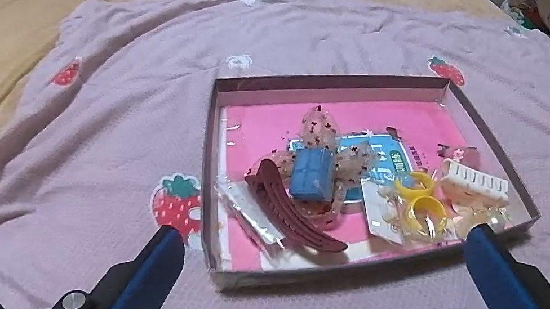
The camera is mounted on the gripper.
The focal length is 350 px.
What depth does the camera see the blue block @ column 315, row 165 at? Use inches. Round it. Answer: About 11 inches
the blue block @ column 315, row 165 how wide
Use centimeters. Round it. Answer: About 3 centimeters
